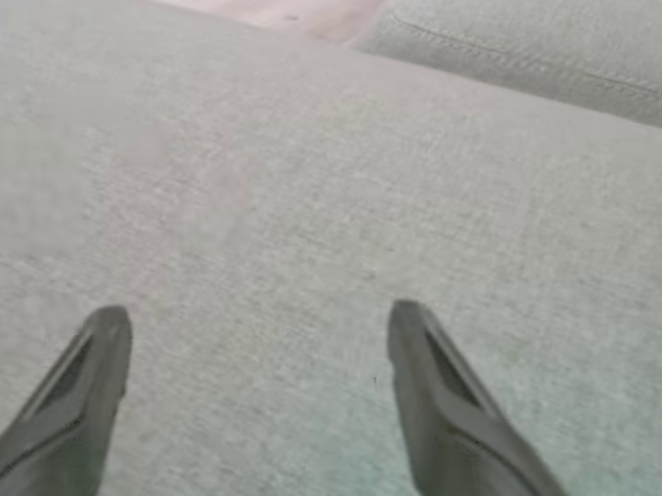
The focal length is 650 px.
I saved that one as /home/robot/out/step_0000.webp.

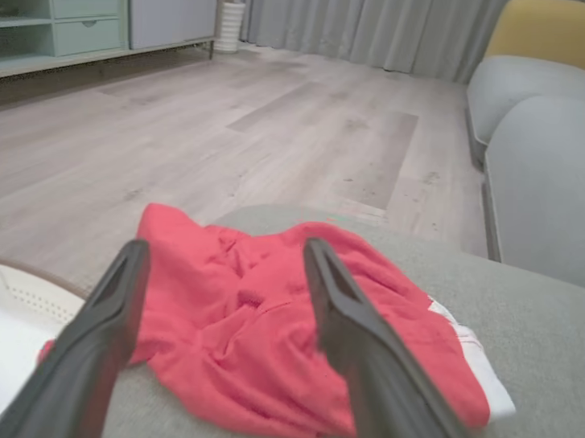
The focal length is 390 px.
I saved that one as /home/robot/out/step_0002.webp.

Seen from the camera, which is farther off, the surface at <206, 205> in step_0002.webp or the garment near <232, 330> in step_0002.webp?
surface at <206, 205> in step_0002.webp
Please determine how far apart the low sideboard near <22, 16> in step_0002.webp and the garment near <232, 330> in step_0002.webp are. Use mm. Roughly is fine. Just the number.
1938
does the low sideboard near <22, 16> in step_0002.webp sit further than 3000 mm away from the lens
no
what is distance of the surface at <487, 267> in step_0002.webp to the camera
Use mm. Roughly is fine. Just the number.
397
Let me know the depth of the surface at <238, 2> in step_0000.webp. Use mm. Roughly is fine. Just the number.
1451
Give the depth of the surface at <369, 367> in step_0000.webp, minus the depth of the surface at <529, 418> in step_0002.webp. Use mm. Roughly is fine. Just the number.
-108
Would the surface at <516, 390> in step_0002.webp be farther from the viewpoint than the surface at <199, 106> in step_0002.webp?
no
